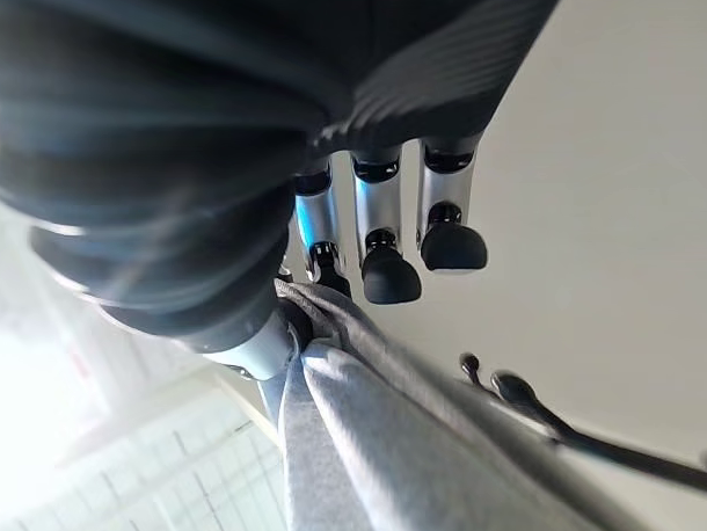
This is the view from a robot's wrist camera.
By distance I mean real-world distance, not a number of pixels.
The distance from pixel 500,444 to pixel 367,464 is 0.03 meters.
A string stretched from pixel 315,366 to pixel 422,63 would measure 0.08 meters.
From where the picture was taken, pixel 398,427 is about 0.09 meters away.
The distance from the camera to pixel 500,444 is 0.09 meters.
